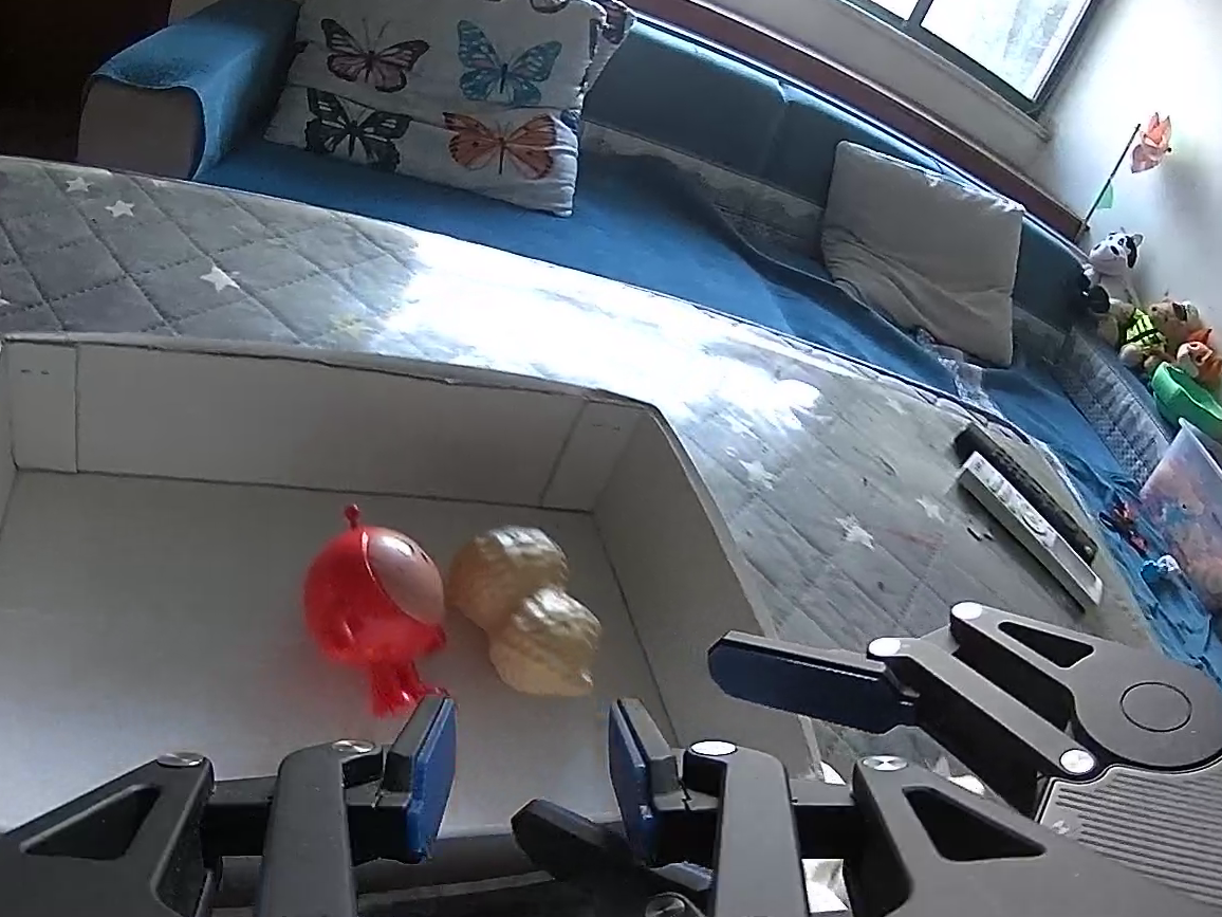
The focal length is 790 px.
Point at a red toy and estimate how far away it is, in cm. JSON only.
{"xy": [371, 586], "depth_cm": 24.7}
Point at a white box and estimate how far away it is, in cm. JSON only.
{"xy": [118, 510], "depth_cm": 28.2}
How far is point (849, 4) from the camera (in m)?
1.957
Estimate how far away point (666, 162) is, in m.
1.670
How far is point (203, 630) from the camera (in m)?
0.263
